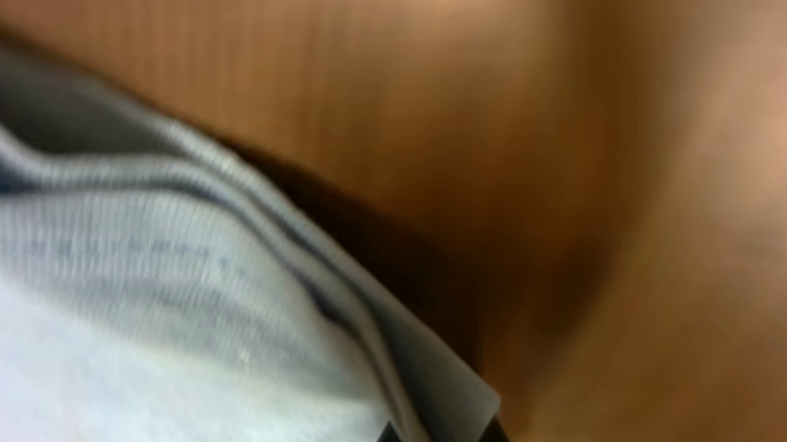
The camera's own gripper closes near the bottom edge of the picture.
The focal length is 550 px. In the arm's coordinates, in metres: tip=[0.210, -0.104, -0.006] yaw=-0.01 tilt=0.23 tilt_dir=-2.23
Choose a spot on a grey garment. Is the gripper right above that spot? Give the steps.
Grey garment: pixel (148, 395)
Going straight down, the gripper lands at: (444, 411)
Gap right in the image ≈ -0.060 m
Gap up in the image ≈ -0.008 m, after correcting for the viewing angle (in raw pixels, the point is above the landing spot)
Image right, in the arm's axes = (cos(yaw), sin(yaw)) = (cos(-0.01), sin(-0.01)) = (1.000, -0.010)
Image up, in the arm's axes = (-sin(yaw), cos(yaw)) = (0.010, 1.000)
Move = gap right · image right + gap up · image up = -0.060 · (1.000, -0.010) + (-0.008) · (0.010, 1.000) = (-0.060, -0.007) m
New position = tip + move = (0.210, -0.104) + (-0.060, -0.007) = (0.150, -0.111) m
Distance to move = √((-0.060)² + (-0.007)²) = 0.060 m
Lined up (within 0.02 m)? 0.060 ≥ 0.02, so no
